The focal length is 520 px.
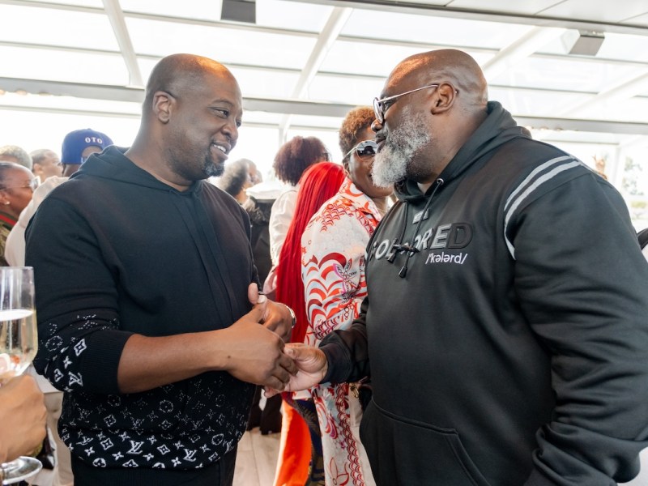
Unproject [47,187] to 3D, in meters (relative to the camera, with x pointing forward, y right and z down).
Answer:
(2.87, -1.54, -0.31)

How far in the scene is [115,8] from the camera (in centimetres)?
471

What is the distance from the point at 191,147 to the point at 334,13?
3.79 m

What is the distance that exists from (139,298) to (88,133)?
7.67 feet

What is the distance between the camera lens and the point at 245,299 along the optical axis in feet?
5.51

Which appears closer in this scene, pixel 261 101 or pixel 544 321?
pixel 544 321

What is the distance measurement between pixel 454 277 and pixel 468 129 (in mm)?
495

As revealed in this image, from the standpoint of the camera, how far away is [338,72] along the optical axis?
6254mm

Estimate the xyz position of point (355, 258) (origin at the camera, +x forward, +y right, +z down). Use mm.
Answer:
(2045, 123, 62)

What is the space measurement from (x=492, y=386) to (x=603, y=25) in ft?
13.2

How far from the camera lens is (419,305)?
1330 millimetres

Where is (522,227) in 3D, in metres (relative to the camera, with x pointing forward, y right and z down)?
(1.12, 0.43, -0.03)

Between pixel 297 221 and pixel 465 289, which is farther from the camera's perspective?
pixel 297 221

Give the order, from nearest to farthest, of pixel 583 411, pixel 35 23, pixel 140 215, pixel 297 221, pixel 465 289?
pixel 583 411 < pixel 465 289 < pixel 140 215 < pixel 297 221 < pixel 35 23

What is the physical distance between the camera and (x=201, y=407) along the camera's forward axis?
144 cm

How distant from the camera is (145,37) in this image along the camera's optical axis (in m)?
5.36

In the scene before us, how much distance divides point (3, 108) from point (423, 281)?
22.6 feet

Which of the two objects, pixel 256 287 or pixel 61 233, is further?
pixel 256 287

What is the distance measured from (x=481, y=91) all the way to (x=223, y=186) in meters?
3.56

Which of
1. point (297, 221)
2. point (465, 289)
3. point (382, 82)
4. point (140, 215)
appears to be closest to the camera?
point (465, 289)

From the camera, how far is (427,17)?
16.2ft

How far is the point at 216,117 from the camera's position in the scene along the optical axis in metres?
1.59

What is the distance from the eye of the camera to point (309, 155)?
3268 mm
